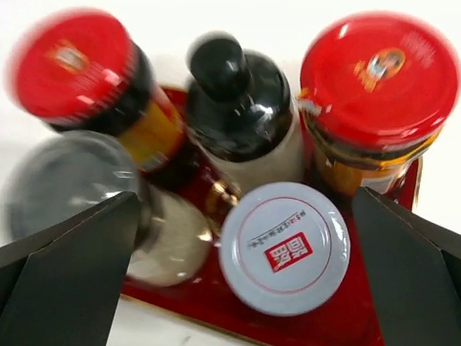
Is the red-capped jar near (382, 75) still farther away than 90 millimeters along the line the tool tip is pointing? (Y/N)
N
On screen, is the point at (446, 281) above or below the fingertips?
below
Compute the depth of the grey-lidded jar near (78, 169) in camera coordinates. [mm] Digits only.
170
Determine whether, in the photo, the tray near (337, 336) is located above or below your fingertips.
below
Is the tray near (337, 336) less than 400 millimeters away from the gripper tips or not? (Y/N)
Y
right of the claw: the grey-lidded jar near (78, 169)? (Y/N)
N
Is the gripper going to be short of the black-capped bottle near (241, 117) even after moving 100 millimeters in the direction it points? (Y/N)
N
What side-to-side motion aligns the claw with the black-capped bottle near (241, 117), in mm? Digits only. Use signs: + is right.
-2
